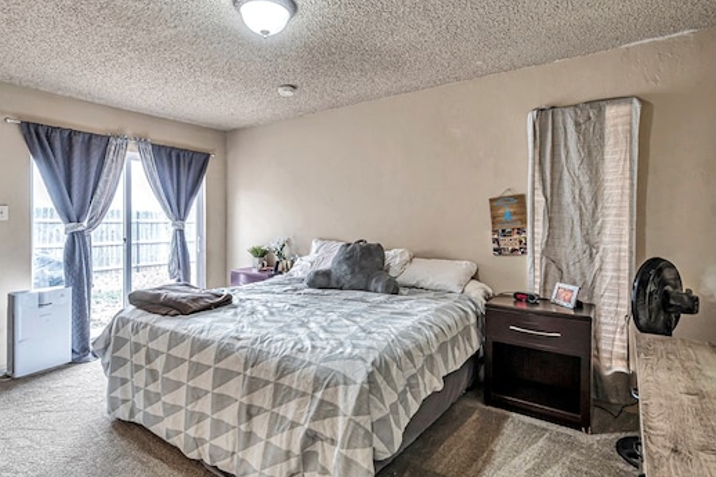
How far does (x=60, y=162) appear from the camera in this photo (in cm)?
335

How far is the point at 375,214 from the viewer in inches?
151

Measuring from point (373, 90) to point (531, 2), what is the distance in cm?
159

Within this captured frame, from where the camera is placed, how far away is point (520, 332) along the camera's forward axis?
2.58 metres

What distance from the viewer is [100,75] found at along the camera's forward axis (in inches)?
115

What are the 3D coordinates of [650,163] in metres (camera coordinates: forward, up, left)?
(2.64, 0.48, -1.86)

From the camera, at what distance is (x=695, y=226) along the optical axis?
8.34 feet

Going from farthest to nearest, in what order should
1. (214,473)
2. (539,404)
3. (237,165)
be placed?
(237,165)
(539,404)
(214,473)

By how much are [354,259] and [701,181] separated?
228 centimetres

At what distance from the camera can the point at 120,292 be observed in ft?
13.4

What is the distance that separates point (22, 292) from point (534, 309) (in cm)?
384

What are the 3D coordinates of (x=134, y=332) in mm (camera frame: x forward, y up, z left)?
(2228, -541, 1294)

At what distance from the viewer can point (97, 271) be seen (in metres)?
3.84

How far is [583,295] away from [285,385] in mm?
2145

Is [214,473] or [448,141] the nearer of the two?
[214,473]

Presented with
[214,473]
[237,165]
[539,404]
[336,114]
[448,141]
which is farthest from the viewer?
[237,165]

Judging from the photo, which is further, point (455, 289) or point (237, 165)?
point (237, 165)

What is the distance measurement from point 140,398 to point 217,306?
643 mm

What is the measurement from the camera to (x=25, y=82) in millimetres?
3039

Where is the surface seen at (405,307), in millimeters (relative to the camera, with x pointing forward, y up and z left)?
(2560, -436, -294)

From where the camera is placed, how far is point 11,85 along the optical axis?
121 inches

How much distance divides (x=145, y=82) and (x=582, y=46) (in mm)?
3239

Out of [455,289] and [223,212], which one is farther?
[223,212]
